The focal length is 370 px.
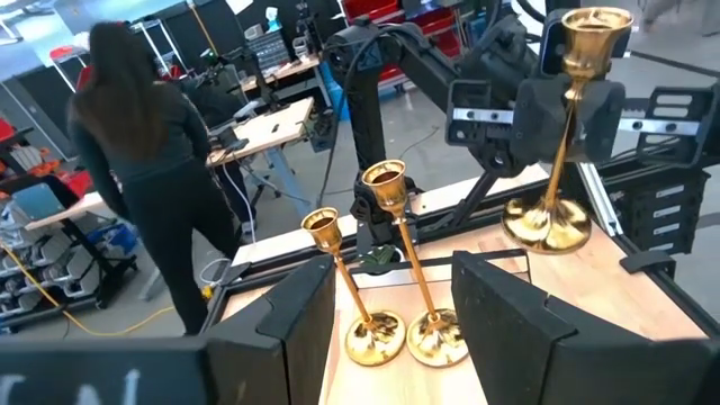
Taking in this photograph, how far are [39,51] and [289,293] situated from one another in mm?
6117

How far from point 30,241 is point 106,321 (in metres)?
0.710

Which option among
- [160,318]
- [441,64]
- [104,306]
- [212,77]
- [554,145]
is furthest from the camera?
[104,306]

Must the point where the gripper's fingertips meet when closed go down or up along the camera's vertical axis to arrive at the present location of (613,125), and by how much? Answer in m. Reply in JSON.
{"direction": "up", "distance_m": 0.078}

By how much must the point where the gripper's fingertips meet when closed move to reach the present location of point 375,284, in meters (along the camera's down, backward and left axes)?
(0.081, -0.357, -0.006)

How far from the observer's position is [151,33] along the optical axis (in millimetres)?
4437

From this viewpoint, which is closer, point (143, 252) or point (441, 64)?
point (441, 64)

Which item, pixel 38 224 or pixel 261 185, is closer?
pixel 38 224

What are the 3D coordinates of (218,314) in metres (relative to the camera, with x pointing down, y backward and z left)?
(0.224, -0.748, 0.297)

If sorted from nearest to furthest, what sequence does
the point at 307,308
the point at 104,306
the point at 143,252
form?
the point at 307,308
the point at 104,306
the point at 143,252

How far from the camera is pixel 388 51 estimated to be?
0.462 meters

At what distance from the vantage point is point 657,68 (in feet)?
10.027

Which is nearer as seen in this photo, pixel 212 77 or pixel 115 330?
pixel 212 77

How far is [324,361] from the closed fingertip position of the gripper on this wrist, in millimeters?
34

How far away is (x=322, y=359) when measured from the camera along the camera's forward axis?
0.282 ft

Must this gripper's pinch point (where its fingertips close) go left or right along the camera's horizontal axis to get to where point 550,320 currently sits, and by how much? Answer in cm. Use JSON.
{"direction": "right", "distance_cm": 2.3}

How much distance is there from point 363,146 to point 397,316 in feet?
0.985

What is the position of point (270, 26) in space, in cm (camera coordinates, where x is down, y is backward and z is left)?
(-224.2, -451.9, 115.3)

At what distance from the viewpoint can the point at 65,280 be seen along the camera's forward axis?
2.517 metres

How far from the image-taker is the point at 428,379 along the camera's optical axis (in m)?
0.329

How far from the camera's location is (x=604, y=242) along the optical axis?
57.8 centimetres

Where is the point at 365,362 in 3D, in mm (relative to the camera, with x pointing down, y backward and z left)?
(156, -361, -2)

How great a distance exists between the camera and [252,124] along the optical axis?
7.954ft

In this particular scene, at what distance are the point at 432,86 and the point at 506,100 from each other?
10.0 centimetres

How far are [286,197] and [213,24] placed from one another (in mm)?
2811

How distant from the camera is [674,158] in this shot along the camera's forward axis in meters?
0.275

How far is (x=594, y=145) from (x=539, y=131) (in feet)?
0.141
